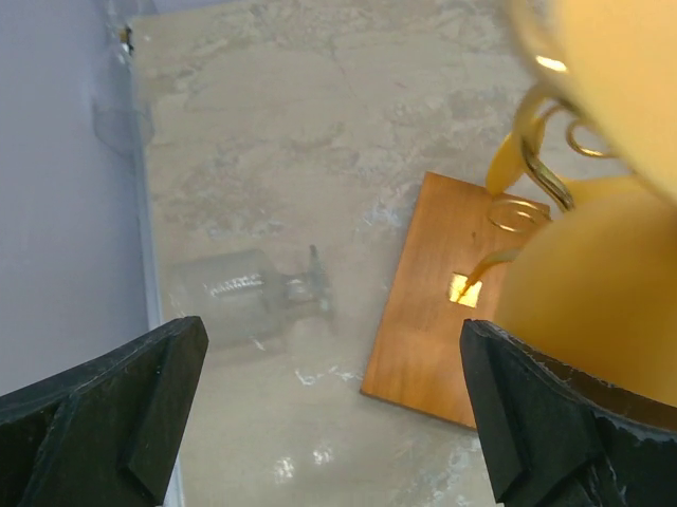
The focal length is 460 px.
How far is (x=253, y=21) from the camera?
551mm

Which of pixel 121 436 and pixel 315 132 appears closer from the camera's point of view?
pixel 121 436

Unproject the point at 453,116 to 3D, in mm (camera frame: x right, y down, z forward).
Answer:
(123, -147, 484)

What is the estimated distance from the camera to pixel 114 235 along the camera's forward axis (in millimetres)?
415

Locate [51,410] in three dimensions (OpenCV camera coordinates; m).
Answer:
(-0.048, 0.027, 0.078)

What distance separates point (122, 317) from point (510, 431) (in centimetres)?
35.1

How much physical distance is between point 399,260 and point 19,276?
283mm

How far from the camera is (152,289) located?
41.2cm

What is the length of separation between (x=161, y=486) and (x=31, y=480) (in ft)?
0.175

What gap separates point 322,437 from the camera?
1.167 ft

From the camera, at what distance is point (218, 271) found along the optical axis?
1.362ft

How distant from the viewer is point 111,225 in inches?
16.30

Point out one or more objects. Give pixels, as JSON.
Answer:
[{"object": "clear glass", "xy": [249, 290]}]

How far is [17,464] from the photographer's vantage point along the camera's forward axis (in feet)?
0.221

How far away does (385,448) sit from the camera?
0.351 metres

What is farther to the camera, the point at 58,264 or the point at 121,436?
the point at 58,264

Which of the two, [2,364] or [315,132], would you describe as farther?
[315,132]

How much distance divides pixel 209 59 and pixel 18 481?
1.751 feet
